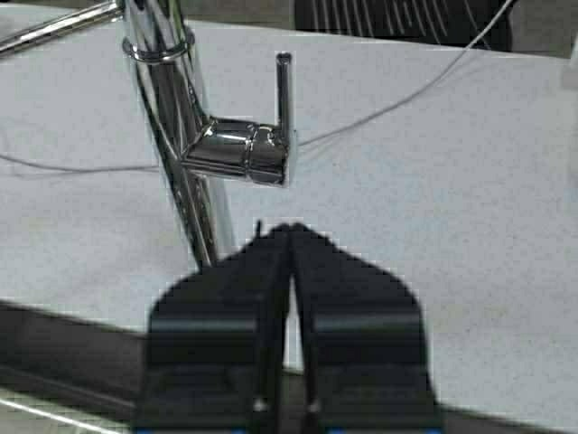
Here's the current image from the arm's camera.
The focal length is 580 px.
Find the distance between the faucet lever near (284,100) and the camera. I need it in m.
That's 0.334 m.
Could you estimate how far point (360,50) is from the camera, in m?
The depth is 0.719 m.
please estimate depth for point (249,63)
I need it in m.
0.704 m, roughly.
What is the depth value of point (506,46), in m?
Its depth is about 1.127 m.
